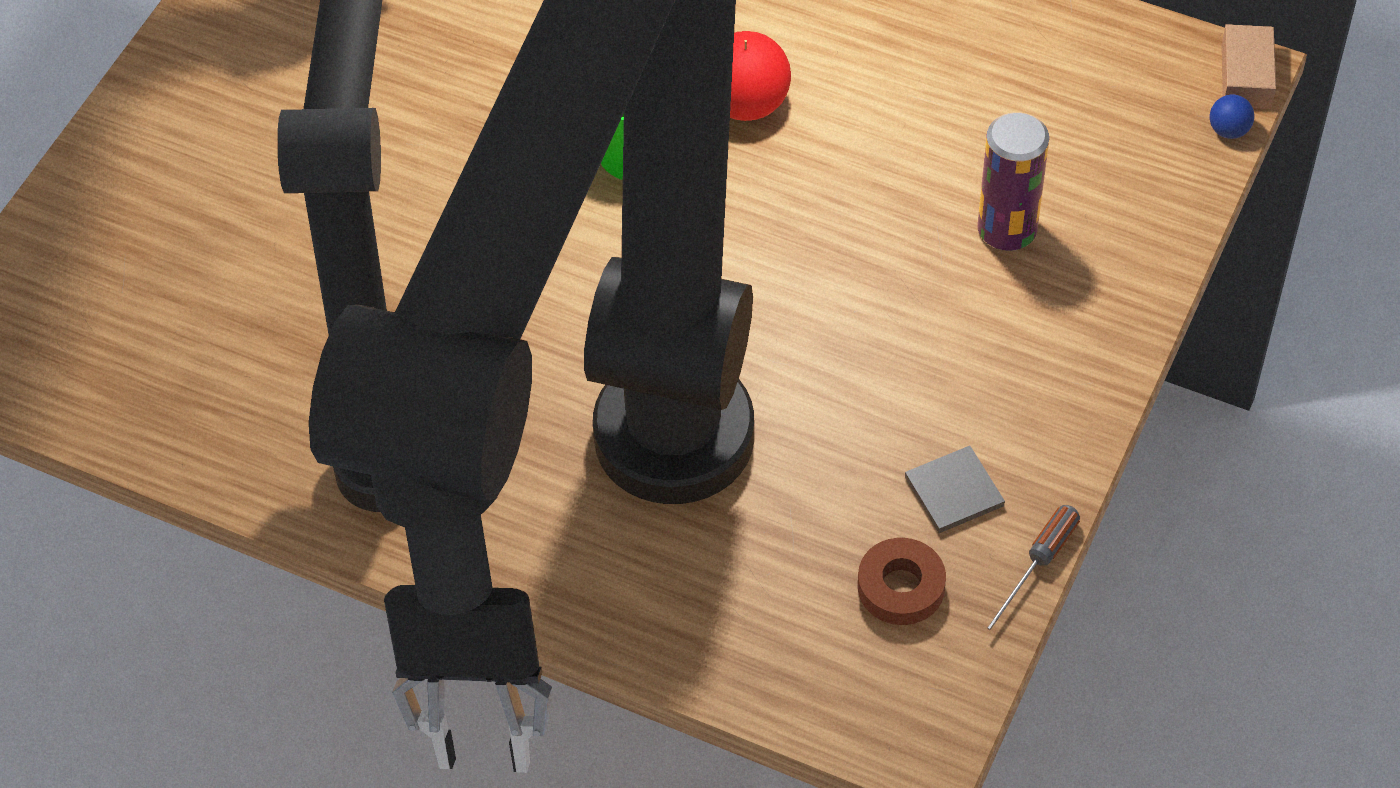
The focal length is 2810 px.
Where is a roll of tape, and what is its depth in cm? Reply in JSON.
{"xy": [895, 601], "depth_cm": 226.1}
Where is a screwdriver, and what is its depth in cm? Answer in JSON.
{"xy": [1047, 545], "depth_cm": 228.7}
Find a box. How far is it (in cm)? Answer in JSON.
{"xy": [1249, 64], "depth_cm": 255.7}
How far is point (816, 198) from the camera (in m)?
2.518
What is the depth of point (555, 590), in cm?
229.5
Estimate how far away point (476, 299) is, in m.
1.748
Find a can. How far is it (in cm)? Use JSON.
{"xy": [1012, 181], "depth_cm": 239.5}
